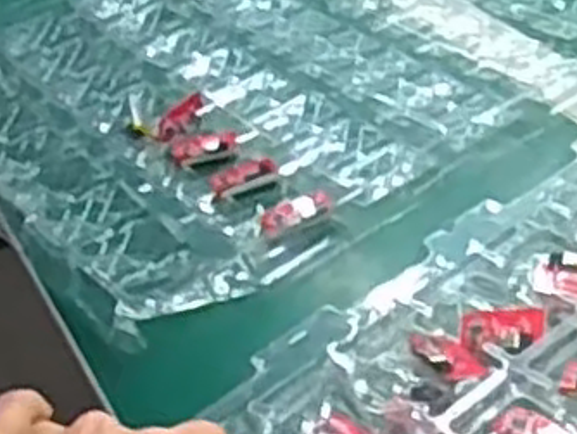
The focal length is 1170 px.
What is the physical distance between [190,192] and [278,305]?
0.345 ft

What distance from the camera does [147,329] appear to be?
53.9 centimetres

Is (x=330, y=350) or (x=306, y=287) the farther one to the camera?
(x=306, y=287)

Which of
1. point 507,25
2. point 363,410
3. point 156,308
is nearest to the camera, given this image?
point 363,410

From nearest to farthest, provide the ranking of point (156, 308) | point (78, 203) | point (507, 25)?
point (156, 308) → point (78, 203) → point (507, 25)

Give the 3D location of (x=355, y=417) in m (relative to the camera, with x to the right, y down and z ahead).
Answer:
(0.027, 0.081, 0.473)

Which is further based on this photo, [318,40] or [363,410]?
[318,40]

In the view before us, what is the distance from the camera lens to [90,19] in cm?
81.2

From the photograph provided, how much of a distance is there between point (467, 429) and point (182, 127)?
0.305 m

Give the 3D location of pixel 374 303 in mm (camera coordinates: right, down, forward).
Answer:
(38, 38, 514)

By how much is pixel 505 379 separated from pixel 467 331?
1.29 inches

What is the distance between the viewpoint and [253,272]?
0.569 metres

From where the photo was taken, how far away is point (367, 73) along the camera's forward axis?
716 millimetres

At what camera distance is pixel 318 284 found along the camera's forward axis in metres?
0.569

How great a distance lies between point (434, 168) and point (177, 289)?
0.157m

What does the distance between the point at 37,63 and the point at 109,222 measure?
19.7 cm

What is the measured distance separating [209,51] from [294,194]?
0.185 m

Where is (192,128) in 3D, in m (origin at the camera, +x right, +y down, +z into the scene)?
(-0.056, -0.051, 0.686)

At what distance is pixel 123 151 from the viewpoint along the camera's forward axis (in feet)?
2.238

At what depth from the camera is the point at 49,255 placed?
0.593 m

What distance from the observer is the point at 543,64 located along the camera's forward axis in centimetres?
68.5

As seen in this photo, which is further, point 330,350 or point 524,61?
point 524,61

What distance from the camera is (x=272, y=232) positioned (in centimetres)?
59.3
